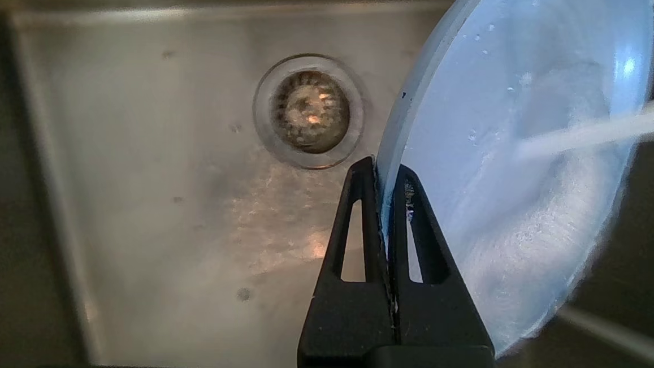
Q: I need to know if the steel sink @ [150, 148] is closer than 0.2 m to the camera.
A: no
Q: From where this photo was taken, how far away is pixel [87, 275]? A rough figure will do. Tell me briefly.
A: It's 0.31 m away.
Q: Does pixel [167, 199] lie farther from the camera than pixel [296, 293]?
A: no
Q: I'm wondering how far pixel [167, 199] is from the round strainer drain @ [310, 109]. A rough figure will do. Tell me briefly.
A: My estimate is 0.15 m.
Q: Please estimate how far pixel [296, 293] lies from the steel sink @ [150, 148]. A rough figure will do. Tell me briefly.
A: Somewhere around 0.19 m.
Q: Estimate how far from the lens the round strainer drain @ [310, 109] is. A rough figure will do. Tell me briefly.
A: Looks like 0.35 m.
